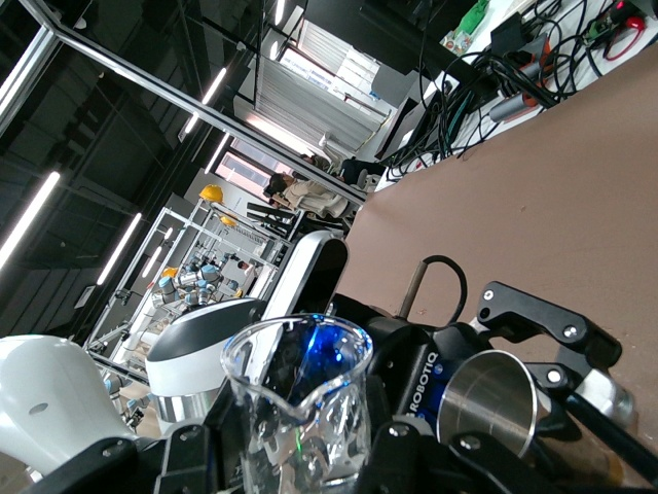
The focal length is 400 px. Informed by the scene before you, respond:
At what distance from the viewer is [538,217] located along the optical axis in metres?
0.48

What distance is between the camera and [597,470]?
14.8cm

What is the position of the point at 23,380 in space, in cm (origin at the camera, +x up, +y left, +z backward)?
(-11.9, 28.0, -35.7)

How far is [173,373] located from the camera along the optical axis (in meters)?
0.27

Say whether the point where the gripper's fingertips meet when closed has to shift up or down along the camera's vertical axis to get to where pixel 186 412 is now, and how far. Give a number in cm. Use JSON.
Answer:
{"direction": "down", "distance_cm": 5.2}

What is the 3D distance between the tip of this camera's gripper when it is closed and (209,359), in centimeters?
13.2

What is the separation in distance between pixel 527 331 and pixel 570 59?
1.889ft

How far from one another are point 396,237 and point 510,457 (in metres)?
0.84

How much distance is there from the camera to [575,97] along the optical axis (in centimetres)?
52.9

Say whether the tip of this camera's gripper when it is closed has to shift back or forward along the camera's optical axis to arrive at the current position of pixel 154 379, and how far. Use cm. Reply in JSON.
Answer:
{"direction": "forward", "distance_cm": 11.9}

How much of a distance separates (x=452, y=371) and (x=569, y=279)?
10.79 inches

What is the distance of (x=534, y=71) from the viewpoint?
0.65 meters

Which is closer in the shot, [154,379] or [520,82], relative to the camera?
[154,379]

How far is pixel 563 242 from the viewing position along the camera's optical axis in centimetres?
41.9

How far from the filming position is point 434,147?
3.159 ft

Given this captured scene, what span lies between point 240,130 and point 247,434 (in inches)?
52.27

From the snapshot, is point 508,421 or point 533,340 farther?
point 533,340

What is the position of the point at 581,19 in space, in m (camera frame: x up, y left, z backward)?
(0.360, -0.392, -0.618)

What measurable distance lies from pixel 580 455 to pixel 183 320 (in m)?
0.26

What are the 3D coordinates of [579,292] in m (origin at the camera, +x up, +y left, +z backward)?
(-0.041, -0.232, -0.369)

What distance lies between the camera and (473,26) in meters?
1.25

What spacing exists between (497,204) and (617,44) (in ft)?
0.81

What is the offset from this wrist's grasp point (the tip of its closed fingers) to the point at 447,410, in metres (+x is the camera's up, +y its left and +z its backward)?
(-0.010, -0.061, -0.007)

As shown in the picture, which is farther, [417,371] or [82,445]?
[82,445]

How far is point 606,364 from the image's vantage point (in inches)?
5.98

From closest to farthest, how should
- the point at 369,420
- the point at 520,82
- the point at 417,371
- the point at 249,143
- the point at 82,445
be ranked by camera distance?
the point at 369,420 < the point at 417,371 < the point at 82,445 < the point at 520,82 < the point at 249,143

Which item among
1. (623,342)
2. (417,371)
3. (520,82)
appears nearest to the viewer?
(417,371)
